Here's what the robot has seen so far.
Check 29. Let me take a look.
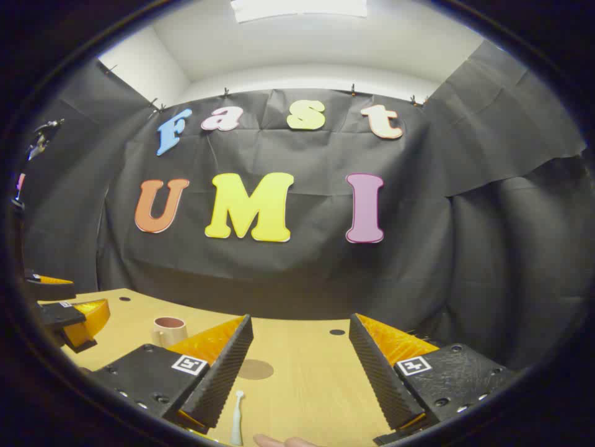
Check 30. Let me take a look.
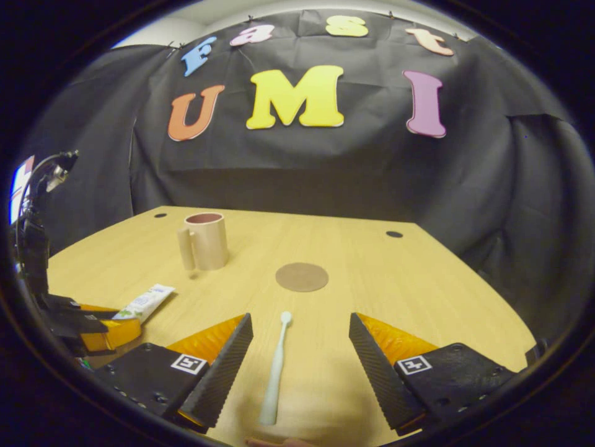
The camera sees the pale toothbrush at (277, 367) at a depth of 15 cm.
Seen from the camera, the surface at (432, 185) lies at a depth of 58 cm.
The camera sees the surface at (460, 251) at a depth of 61 cm.
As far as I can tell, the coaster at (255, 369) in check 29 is 33 cm from the camera.
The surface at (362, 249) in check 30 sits 46 cm from the camera.
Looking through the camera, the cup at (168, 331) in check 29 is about 34 cm away.
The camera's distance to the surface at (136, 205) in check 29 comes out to 82 cm.
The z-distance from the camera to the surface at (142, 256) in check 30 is 35 cm.
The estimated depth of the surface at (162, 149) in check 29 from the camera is 91 cm.
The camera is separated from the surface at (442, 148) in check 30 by 50 cm.
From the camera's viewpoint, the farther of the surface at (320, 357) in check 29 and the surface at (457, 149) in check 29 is the surface at (457, 149) in check 29.
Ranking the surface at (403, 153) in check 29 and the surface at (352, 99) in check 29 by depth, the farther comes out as the surface at (352, 99) in check 29.
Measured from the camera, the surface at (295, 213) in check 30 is 75 cm away.
